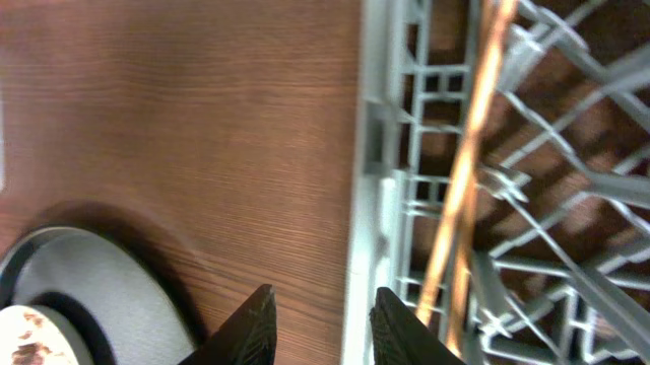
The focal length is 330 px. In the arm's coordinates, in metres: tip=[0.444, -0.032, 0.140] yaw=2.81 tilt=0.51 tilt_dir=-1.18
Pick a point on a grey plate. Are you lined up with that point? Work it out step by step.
Grey plate: pixel (68, 272)
Where the gripper would land: (360, 258)
Offset right in the picture: about -0.365 m
Offset up in the picture: about -0.085 m
Picture right, in the arm's axes = (cos(yaw), sin(yaw)) = (cos(2.81), sin(2.81)) = (-0.946, 0.326)
Picture up, in the arm's axes = (-sin(yaw), cos(yaw)) = (-0.326, -0.946)
Move = offset right * picture right + offset up * picture up = -0.365 * (-0.946, 0.326) + (-0.085) * (-0.326, -0.946) = (0.373, -0.039) m
New position = tip + move = (0.444, -0.032) + (0.373, -0.039) = (0.817, -0.071) m
Length of the move = sqrt(0.373^2 + (-0.039)^2) = 0.375 m
Lined up (within 0.02 m)? 0.375 >= 0.02, so no
